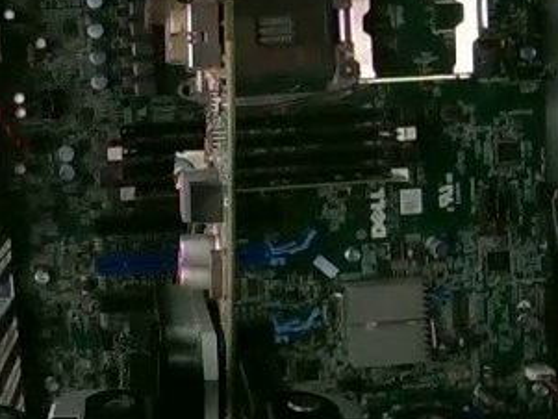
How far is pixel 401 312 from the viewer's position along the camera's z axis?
0.408 m

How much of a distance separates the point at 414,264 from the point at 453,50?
0.377 feet

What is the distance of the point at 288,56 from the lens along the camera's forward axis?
0.380 m

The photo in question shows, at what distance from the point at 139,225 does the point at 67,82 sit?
0.274 ft

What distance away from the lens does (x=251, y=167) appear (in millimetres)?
384

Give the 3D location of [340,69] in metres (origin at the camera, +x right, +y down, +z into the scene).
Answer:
(0.031, -0.073, 0.383)

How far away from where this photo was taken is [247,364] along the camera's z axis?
13.9cm

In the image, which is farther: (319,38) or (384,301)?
(384,301)

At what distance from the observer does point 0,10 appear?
0.350m

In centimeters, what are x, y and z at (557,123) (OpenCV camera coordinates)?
(15.3, -4.9, 43.2)

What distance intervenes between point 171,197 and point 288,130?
70mm

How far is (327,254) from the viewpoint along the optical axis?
40.3 cm

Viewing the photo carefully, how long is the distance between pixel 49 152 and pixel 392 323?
0.202m

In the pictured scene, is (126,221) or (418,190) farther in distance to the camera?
(418,190)

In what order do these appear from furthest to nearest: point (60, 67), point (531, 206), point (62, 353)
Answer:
point (531, 206), point (62, 353), point (60, 67)

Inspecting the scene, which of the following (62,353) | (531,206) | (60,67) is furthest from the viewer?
(531,206)

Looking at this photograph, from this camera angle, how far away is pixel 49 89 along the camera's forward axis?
1.186ft

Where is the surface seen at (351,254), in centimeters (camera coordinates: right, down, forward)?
(3.7, 2.3, 40.3)

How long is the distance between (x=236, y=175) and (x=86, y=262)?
0.092 m

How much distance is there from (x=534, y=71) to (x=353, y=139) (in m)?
0.104

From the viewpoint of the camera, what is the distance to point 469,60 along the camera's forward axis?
1.144 feet

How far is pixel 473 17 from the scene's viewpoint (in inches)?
13.55

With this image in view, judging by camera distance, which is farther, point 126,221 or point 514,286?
point 514,286
